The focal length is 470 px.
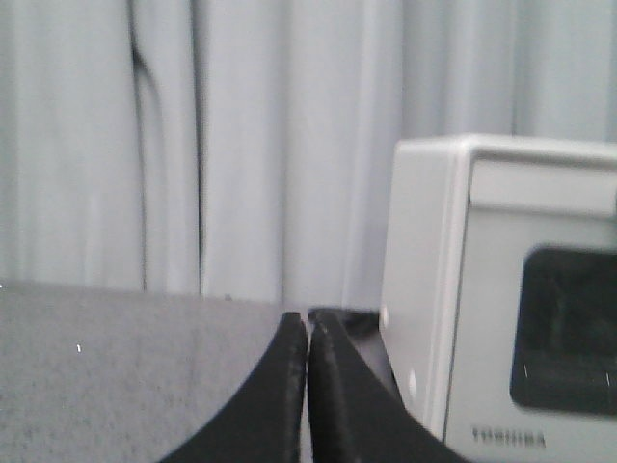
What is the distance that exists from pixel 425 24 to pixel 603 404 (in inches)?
19.38

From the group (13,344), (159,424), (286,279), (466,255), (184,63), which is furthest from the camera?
(286,279)

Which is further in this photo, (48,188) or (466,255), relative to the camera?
(48,188)

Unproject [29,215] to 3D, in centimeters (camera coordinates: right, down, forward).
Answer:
(-36.6, 0.4, 62.8)

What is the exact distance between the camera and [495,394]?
0.866 feet

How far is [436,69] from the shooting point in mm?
619

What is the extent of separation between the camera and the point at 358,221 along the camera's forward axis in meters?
0.60

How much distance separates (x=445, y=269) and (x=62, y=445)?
0.26 metres

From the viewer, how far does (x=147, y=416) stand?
0.34 m

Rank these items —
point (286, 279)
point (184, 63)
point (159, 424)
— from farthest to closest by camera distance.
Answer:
1. point (286, 279)
2. point (184, 63)
3. point (159, 424)

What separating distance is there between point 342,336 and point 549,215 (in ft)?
0.64

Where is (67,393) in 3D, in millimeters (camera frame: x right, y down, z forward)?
(-184, 138, 367)

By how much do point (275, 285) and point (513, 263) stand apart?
1.336 ft

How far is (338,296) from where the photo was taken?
634mm

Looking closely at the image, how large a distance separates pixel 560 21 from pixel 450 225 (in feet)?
1.56

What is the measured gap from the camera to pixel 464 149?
242mm

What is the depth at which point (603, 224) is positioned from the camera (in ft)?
0.82

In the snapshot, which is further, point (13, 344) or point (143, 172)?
point (143, 172)

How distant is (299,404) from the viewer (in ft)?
0.24

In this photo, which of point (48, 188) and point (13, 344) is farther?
point (48, 188)

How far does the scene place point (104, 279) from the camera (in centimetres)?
63.2

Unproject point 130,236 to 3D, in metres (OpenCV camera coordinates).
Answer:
(-0.233, 0.032, 0.623)

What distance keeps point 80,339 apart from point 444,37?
544 millimetres
